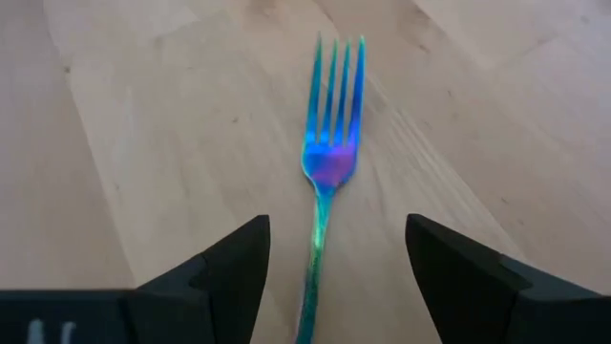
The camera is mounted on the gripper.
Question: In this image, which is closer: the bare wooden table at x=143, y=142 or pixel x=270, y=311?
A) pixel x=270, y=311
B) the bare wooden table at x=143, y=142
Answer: A

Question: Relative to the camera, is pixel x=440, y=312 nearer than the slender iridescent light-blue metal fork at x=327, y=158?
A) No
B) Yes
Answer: B

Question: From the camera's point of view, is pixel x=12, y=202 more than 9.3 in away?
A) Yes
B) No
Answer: B

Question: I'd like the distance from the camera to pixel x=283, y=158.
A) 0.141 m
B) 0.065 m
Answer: A

